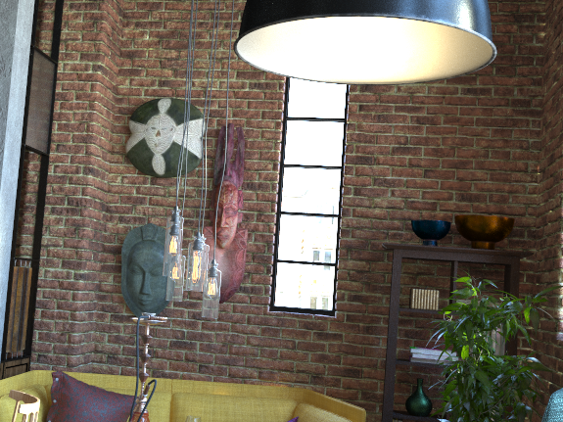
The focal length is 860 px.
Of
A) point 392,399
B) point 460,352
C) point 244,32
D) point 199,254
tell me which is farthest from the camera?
point 392,399

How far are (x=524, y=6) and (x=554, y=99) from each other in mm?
790

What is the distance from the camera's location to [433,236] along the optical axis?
505 centimetres

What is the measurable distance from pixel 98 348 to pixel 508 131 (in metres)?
2.90

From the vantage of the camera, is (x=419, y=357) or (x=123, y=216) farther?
(x=123, y=216)

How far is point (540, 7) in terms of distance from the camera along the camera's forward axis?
546 centimetres

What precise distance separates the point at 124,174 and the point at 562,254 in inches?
106

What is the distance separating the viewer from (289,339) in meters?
5.43

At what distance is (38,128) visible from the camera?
5150 millimetres

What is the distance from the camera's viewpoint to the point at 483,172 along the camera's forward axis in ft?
17.7

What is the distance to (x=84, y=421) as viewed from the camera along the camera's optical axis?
466 cm

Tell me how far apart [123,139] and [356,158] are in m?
1.53

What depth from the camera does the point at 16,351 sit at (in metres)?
4.97

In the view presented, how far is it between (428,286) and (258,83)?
1.66 metres

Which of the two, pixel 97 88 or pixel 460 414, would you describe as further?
pixel 97 88

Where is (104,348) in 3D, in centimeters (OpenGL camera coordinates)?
(-115, -89, -553)

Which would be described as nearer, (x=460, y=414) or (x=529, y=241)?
(x=460, y=414)

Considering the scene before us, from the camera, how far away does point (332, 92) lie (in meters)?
5.67

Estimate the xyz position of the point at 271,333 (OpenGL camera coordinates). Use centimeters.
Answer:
(-6, -77, -543)

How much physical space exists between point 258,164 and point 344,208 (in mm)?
610

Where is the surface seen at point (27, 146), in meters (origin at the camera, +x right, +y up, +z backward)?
(-1.50, 0.38, -4.96)

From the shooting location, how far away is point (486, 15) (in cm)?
170

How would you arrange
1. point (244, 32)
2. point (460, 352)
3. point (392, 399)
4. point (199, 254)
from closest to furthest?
point (244, 32)
point (199, 254)
point (460, 352)
point (392, 399)
